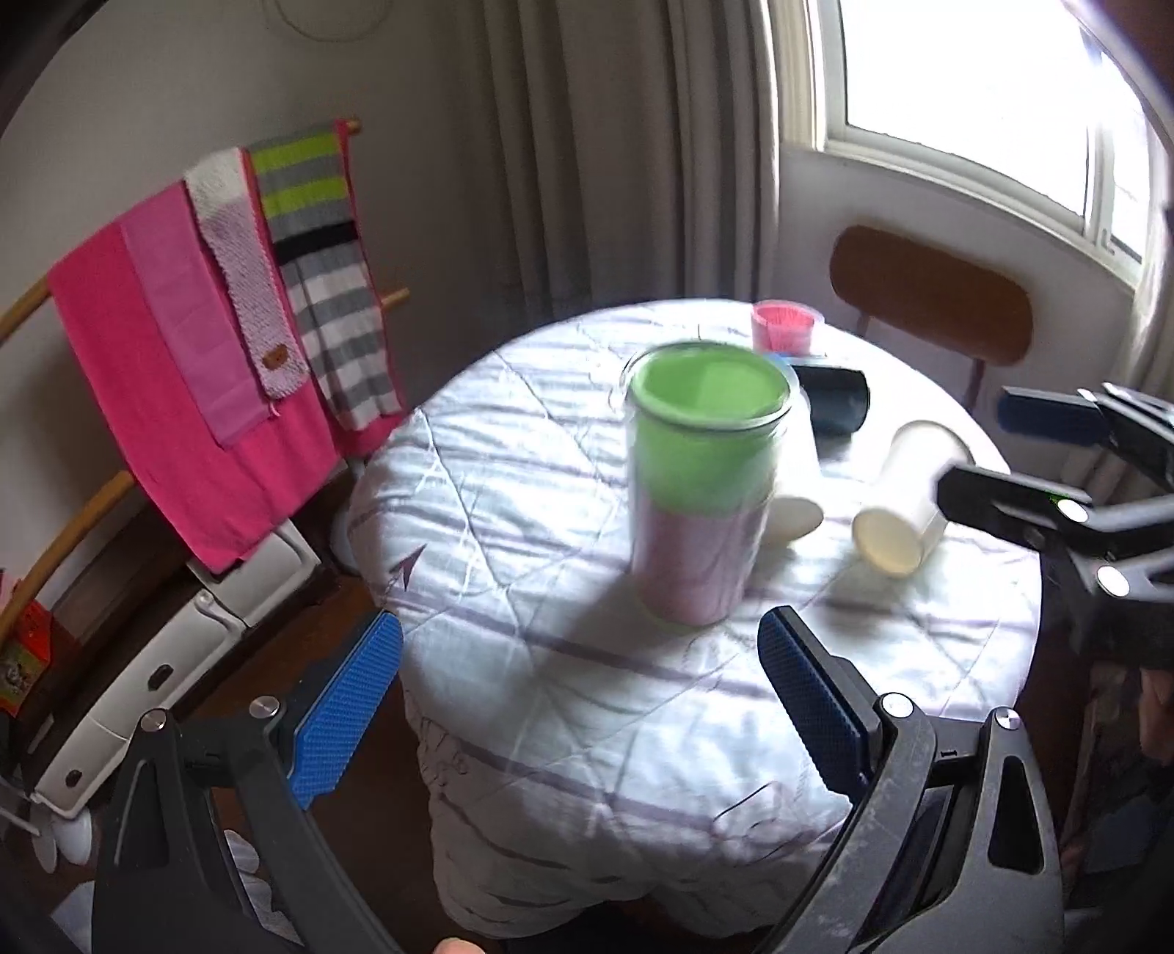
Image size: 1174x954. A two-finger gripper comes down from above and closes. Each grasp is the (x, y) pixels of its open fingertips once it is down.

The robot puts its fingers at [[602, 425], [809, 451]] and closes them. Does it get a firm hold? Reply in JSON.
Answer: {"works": true}

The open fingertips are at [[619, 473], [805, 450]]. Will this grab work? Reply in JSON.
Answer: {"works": true}

